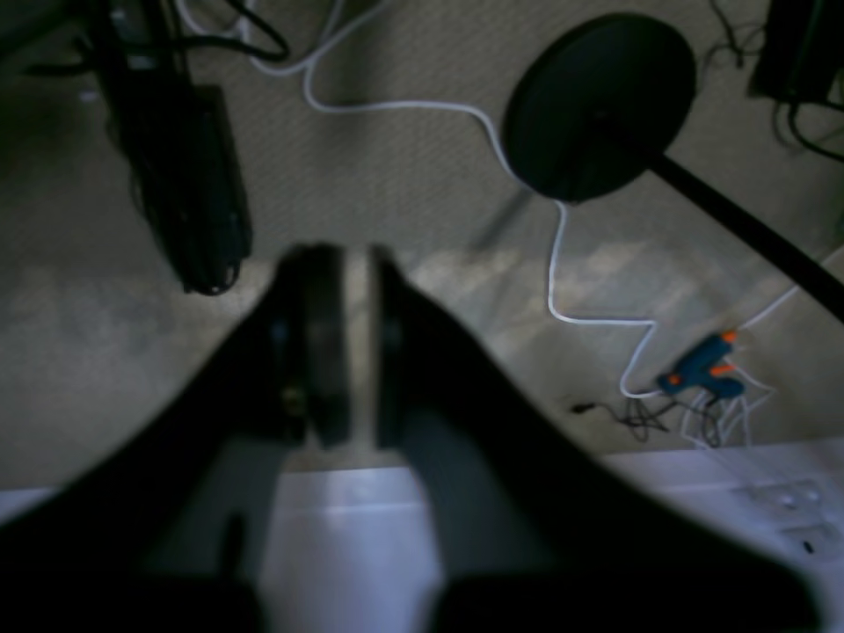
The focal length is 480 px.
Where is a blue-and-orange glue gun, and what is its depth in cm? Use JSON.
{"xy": [702, 366], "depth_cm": 94.7}
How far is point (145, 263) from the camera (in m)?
0.678
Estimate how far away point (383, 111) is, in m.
0.576
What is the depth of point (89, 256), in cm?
66.2
